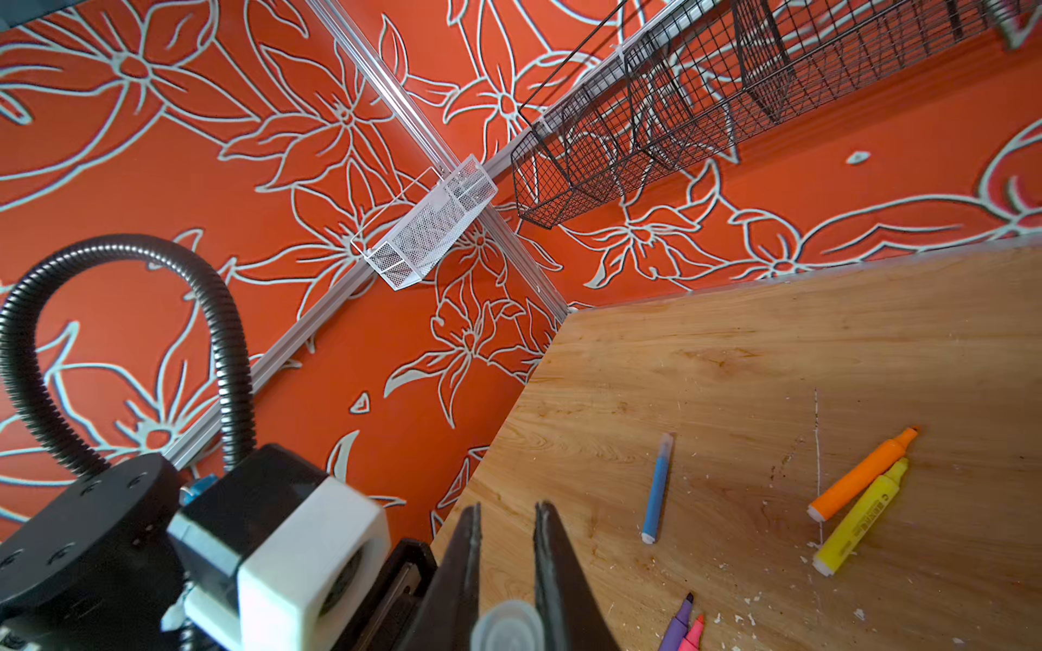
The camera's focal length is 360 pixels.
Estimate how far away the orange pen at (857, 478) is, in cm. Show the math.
Real size ≈ 12.2 cm
Endpoints: (811, 517), (918, 428)
Size in the image = √((918 − 811)² + (517 − 428)²) = 139 px
Distance from the camera = focal length × real size / size in the image = 360 × 12.2 / 139 = 31.6 cm
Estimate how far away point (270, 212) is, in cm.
63.8
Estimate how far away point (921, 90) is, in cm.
37.9
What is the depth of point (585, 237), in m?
0.781
